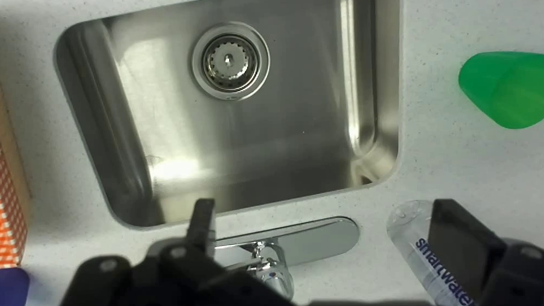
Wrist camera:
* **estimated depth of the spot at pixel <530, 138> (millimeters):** 547
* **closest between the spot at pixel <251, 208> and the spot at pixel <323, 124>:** spot at pixel <251, 208>
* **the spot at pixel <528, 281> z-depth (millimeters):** 99
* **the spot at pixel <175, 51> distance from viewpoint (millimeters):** 568
